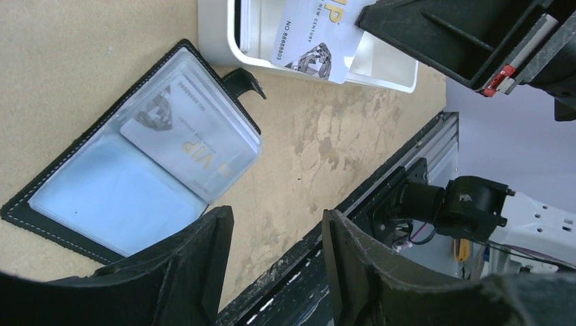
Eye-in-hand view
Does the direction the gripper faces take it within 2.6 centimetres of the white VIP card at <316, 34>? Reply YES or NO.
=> NO
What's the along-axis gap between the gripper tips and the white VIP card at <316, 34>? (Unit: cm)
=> 10.6 centimetres forward.
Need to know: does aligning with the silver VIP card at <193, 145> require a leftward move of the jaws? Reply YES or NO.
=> YES
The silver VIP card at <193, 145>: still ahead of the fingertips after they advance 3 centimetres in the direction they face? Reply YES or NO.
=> YES
